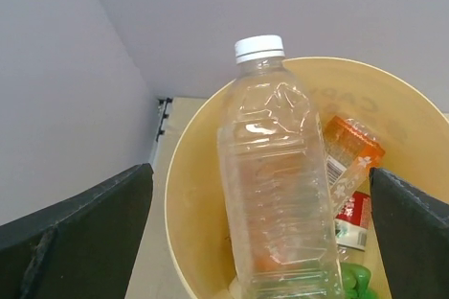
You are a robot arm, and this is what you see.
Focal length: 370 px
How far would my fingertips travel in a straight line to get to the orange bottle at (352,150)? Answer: 221mm
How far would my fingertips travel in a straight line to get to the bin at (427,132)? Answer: 222mm
